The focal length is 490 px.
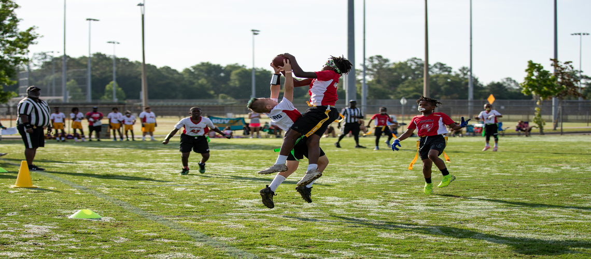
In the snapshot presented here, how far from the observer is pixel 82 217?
19.5 ft

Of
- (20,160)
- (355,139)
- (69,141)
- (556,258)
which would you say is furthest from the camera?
(69,141)

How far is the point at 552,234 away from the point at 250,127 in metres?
25.3

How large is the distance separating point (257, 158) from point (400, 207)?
873cm

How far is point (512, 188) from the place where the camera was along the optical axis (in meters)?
8.55

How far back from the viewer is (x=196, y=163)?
44.3ft

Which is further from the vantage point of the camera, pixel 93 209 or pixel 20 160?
pixel 20 160

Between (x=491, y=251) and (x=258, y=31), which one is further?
(x=258, y=31)

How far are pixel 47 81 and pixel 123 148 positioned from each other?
5129 centimetres

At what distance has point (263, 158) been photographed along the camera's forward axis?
15.0 m

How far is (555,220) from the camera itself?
5.80m

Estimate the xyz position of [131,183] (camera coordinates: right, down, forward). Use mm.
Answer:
(-3151, 1030, 9453)

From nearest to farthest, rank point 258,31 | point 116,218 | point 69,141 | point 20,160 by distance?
point 116,218, point 20,160, point 69,141, point 258,31

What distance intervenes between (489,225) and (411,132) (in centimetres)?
319

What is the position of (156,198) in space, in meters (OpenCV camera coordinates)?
(-2.14, 1.07, 7.58)

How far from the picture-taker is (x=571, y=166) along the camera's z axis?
1234 cm

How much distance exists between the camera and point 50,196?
7.71 metres

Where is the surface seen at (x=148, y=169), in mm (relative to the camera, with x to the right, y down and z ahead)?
(-3638, 982, 12188)

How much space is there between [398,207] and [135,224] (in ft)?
11.3

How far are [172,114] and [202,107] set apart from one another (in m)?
3.54

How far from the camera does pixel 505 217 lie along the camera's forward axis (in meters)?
6.05

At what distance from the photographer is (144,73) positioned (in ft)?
109

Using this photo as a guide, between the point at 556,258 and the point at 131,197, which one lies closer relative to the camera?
the point at 556,258
